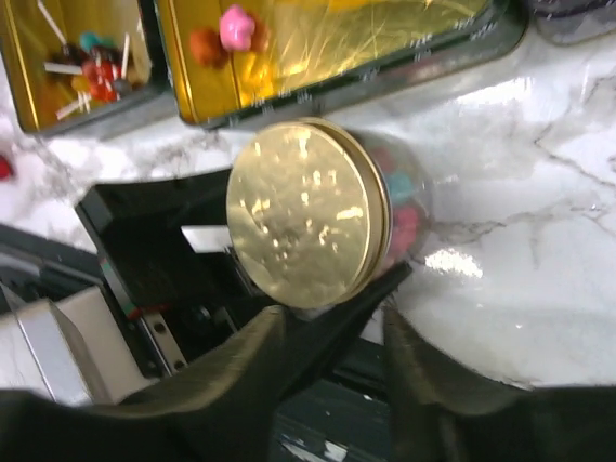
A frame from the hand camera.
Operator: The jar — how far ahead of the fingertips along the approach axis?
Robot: Approx. 5.0 cm.
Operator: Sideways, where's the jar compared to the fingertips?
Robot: Left: 1.1 cm.
